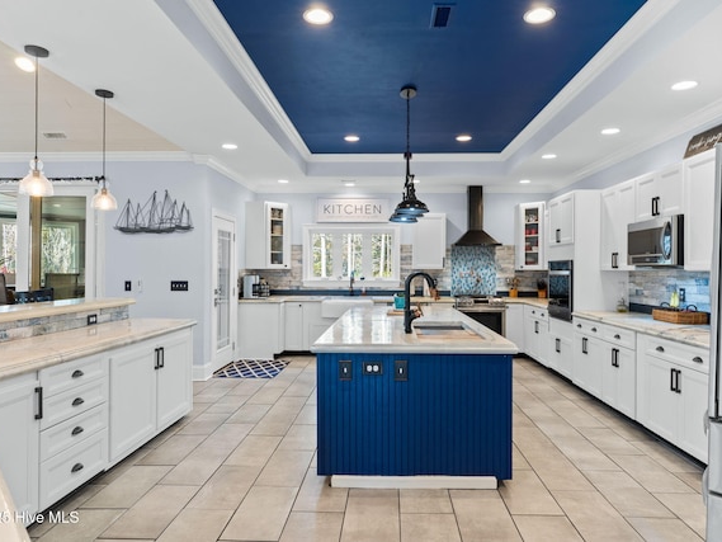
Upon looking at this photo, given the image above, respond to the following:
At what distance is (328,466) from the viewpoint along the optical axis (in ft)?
9.30

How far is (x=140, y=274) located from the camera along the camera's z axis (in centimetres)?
563

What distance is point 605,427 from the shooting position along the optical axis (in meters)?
3.92

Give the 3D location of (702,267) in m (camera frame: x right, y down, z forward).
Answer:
(2.53, -0.03, 3.43)

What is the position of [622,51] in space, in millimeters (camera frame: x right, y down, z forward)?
(1757, -1475, 3124)

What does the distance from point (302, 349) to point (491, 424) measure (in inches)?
179

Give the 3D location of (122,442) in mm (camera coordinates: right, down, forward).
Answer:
(-1557, 1119, 3092)

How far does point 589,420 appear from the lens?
4.08 meters

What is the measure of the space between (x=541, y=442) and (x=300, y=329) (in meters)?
4.18

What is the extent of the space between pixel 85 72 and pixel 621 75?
141 inches

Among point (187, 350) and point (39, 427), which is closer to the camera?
point (39, 427)

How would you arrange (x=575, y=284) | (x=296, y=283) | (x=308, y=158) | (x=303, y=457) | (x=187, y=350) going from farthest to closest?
(x=296, y=283) → (x=308, y=158) → (x=575, y=284) → (x=187, y=350) → (x=303, y=457)

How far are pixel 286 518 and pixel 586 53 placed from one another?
3589 mm

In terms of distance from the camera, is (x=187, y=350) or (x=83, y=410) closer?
(x=83, y=410)

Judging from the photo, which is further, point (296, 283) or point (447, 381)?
point (296, 283)

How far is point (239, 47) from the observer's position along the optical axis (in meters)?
3.27

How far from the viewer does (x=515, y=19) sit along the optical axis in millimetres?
2849

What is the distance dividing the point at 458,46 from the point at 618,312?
332 centimetres

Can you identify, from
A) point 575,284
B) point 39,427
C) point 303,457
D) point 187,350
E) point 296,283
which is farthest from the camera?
point 296,283

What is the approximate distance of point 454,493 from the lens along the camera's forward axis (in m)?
2.76

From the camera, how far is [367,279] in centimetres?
751

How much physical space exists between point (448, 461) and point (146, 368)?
85.6 inches

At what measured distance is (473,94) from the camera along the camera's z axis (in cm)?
408
